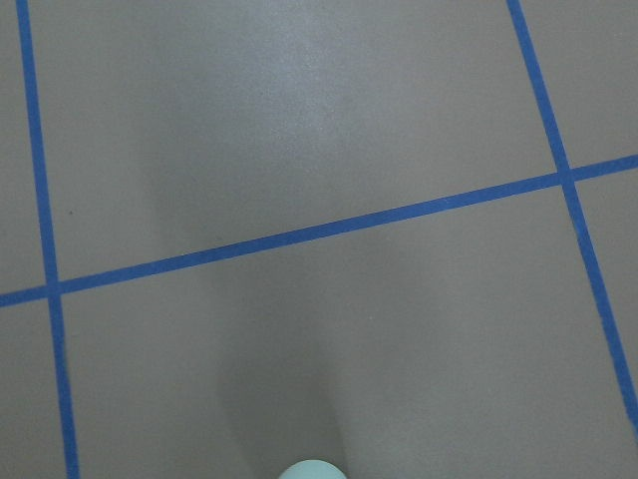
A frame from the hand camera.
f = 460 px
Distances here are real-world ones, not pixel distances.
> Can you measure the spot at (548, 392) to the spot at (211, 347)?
About 9.7 inches.
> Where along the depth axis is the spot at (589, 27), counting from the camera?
The depth is 14.4 inches.
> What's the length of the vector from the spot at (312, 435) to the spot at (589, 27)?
Looks like 15.1 inches.
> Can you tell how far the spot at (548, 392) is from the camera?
The camera is 13.0 inches from the spot at (548, 392).
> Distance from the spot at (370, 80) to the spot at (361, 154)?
~2.4 inches
